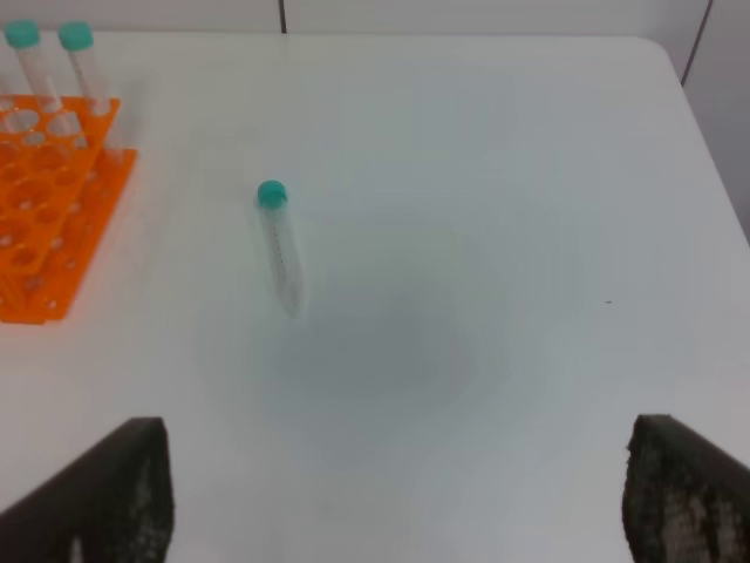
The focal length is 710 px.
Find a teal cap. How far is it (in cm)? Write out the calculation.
Position in the image: (76, 38)
Edges: (59, 36), (91, 36)
Size in pixels = 91 - 59 = 32 px
Real size ≈ 2.0 cm
Depth = focal length * real size / size in pixels = 710 * 2.0 / 32 = 44.4 cm
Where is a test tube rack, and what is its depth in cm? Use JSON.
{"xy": [63, 182], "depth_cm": 46.8}
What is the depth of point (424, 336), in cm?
44.8
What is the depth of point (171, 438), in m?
0.399
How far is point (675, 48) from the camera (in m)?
0.686
